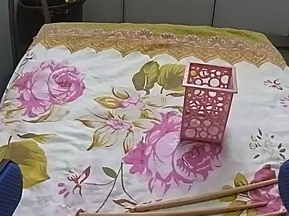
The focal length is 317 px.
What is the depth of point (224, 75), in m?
0.49
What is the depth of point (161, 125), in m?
0.51
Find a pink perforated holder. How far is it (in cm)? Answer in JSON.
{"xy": [207, 106], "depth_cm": 45.1}
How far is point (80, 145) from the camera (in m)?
0.46
